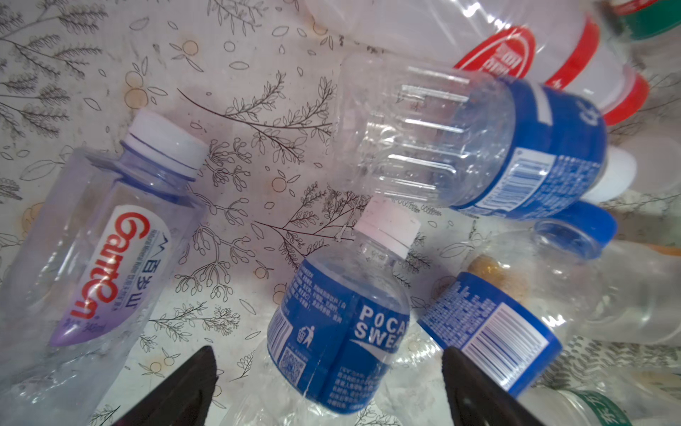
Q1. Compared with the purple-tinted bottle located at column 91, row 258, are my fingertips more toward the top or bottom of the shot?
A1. Bottom.

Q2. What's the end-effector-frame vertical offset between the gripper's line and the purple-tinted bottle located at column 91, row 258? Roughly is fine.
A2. 0.03m up.

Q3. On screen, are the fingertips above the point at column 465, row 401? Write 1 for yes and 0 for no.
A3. 1.

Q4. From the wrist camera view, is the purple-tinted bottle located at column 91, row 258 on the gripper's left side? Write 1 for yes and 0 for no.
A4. 1

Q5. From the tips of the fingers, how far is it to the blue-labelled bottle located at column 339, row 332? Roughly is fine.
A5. 0.01m.

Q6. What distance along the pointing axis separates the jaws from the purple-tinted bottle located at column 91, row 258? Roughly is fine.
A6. 0.02m.

